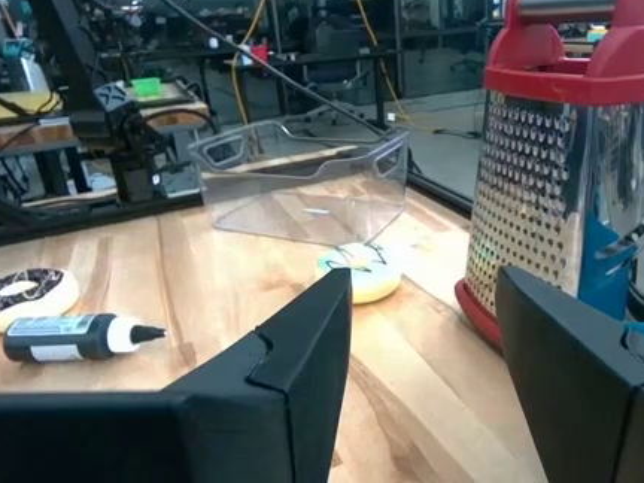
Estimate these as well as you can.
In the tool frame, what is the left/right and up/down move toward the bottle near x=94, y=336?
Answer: 23.5 cm left; 16.0 cm down.
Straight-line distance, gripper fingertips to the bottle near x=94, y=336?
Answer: Roughly 35.6 cm.
